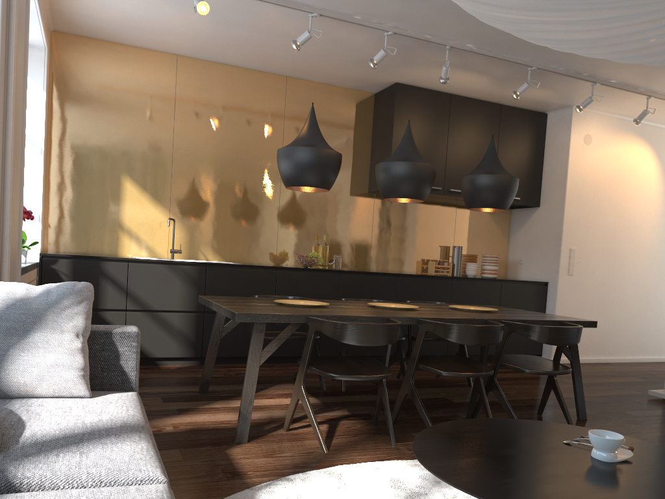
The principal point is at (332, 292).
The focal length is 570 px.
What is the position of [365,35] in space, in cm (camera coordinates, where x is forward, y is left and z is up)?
(461, -26, 206)

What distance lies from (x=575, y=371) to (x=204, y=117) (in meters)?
3.95

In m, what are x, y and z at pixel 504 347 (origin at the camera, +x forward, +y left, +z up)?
(3.56, -1.07, -0.34)

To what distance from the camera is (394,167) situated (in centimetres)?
371

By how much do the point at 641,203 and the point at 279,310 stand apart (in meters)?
5.34

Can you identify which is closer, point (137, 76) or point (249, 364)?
point (249, 364)

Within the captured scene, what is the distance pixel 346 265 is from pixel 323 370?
3.26m

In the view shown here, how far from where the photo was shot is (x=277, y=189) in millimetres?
5815

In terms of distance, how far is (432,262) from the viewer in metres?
6.42

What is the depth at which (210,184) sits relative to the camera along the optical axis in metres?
5.55

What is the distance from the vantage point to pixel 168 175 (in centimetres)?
539

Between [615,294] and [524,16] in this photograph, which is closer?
[524,16]

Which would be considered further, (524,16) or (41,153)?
(41,153)

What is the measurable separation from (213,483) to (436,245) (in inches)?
185

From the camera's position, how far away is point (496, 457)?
61.4 inches

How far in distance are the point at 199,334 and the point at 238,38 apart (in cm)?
252

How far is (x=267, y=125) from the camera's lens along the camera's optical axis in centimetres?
573

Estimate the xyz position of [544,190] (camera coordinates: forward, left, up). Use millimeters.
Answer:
(6495, -2398, 1160)

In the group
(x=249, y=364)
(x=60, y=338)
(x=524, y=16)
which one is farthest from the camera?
(x=249, y=364)

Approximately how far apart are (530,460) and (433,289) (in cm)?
432

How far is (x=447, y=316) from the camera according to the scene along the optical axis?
3.50m

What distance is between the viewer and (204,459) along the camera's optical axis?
8.92 ft

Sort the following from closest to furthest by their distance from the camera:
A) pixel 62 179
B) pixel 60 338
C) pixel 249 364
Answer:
pixel 60 338 < pixel 249 364 < pixel 62 179
